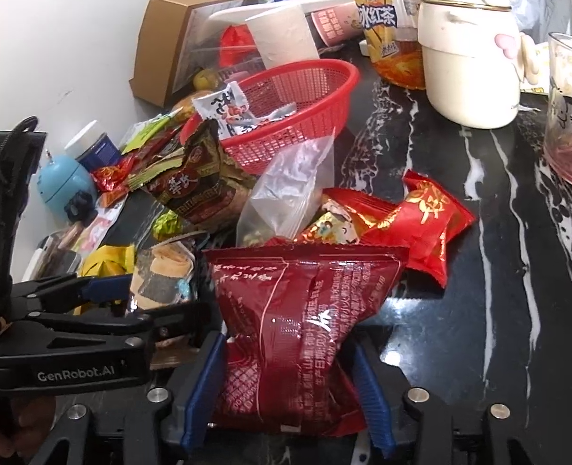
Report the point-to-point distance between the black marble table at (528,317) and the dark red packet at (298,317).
127 millimeters
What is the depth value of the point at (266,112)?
337 millimeters
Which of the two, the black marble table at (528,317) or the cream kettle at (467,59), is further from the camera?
the cream kettle
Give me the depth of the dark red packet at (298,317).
105 millimeters
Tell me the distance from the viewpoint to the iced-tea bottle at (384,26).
252 millimeters
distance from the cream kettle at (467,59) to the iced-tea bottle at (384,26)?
133 millimeters
